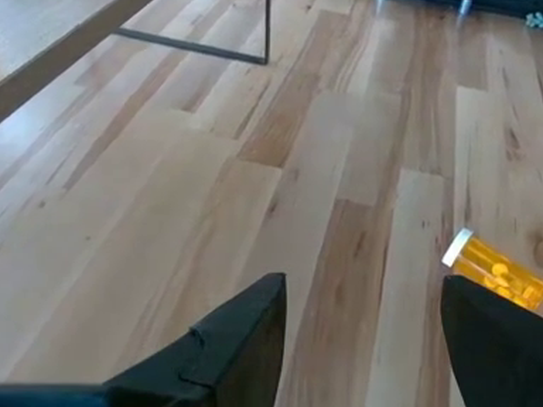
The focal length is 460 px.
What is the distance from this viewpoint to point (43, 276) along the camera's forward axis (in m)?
0.291

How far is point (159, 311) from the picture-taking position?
274 mm

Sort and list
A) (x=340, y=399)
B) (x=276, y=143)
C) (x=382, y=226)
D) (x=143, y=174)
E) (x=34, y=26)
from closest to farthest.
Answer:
(x=34, y=26)
(x=340, y=399)
(x=382, y=226)
(x=143, y=174)
(x=276, y=143)

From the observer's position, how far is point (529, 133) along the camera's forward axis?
39.7 cm

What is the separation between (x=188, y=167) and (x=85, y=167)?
74 millimetres

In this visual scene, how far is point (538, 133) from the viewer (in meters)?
0.398

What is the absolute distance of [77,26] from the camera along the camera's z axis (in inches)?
7.86

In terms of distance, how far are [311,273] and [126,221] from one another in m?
0.130

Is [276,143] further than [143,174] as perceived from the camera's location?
Yes

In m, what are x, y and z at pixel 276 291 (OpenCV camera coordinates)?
(0.001, 0.018, 0.094)

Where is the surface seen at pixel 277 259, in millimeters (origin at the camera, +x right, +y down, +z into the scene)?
(5, 36, 299)

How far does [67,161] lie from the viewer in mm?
361

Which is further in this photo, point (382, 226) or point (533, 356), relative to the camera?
point (382, 226)

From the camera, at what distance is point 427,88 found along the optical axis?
44.4 cm

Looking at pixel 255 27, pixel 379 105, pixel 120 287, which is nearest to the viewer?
pixel 120 287

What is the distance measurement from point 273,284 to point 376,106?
353mm

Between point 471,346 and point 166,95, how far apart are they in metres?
0.385

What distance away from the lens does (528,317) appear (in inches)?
2.97

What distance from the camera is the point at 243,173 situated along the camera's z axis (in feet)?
1.164

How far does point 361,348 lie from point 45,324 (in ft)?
0.580

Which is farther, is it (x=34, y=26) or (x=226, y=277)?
(x=226, y=277)

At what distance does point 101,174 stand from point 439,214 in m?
0.250

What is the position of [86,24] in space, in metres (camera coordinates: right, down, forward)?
(-0.076, -0.074, 0.203)
